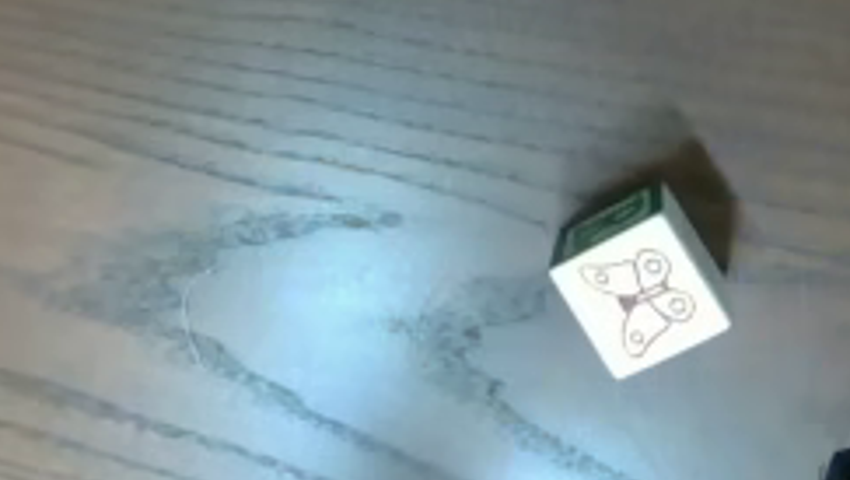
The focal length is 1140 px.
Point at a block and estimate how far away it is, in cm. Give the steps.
Position in the image: (631, 261)
Edges: (574, 314), (706, 249)
Apparent span = √((706 − 574)² + (314 − 249)²) = 147 px
Real span ≈ 3.3 cm
Distance = focal length × real span ÷ apparent span = 1140 × 3.3 ÷ 147 = 25.6 cm
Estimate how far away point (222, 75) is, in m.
0.31
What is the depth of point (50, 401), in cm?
34.8
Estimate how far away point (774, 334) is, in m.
0.28
